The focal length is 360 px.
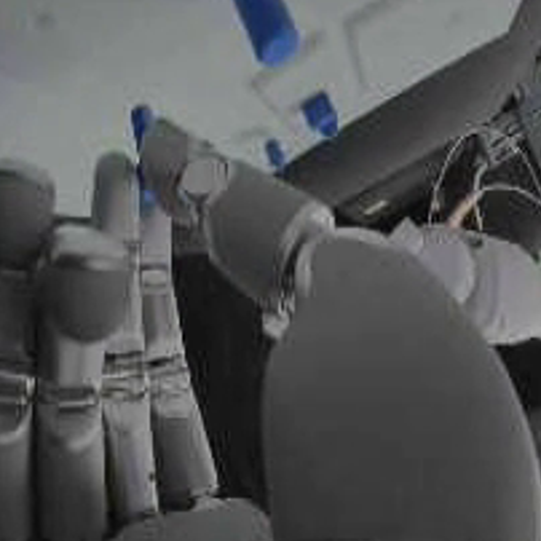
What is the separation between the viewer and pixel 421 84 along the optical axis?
1.160ft

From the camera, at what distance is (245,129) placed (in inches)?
10.77

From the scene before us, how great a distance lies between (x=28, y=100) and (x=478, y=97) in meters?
0.566

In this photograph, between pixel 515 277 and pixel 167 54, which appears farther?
pixel 515 277

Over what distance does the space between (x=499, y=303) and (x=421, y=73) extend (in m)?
0.235

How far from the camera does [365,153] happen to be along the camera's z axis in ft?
1.701

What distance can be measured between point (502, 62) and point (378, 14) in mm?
301

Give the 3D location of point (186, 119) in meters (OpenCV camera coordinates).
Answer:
(-0.053, -0.079, 0.222)

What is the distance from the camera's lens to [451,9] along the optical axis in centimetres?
22.2

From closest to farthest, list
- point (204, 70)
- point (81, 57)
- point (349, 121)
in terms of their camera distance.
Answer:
point (81, 57), point (204, 70), point (349, 121)

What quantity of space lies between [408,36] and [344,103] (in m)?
0.079

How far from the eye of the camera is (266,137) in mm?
307

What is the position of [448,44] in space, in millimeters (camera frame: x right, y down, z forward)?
(159, -158, 276)

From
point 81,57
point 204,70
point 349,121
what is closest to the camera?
point 81,57

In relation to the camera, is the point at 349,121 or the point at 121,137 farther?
the point at 349,121

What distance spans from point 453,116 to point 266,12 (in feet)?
1.718

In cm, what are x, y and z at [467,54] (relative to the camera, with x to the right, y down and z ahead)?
(20.7, -17.8, 32.5)

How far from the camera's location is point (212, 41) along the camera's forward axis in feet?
0.546

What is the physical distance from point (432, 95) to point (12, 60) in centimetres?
42.3

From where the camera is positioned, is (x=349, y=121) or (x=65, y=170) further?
(x=349, y=121)

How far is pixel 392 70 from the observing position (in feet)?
0.935

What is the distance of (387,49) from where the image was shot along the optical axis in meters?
0.244

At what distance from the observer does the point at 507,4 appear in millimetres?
246
